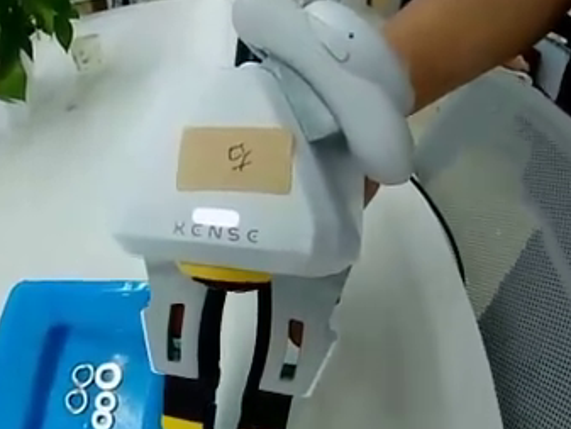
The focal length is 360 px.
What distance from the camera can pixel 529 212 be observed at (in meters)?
0.32

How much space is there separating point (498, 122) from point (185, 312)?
0.37m

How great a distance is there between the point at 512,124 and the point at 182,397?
388 millimetres

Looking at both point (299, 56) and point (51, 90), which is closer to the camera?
point (299, 56)

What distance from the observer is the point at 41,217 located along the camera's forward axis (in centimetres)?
31.7

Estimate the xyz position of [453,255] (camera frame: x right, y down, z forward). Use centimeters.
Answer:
(16.0, 3.2, 31.3)

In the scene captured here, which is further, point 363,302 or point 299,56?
point 363,302

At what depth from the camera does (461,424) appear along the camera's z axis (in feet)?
0.65

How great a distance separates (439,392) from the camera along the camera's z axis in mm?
215

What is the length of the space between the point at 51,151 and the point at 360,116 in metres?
0.47

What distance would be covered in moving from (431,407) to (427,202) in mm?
217

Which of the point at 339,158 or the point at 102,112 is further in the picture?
the point at 102,112

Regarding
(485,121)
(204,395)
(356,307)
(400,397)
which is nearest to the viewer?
(204,395)

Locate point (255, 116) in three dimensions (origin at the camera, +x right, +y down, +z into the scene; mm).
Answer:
(-6, -23, 80)

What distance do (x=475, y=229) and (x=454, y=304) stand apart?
0.471ft

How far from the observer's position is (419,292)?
0.28m

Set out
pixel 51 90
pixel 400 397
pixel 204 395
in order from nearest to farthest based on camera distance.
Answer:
pixel 204 395
pixel 400 397
pixel 51 90

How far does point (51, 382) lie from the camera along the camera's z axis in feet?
0.63

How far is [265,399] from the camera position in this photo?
0.14 meters

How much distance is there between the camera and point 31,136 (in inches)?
17.60

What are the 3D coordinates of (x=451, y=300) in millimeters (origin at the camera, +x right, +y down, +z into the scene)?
(142, 66, 274)

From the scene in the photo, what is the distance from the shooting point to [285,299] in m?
0.14

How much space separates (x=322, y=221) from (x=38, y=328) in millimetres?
237
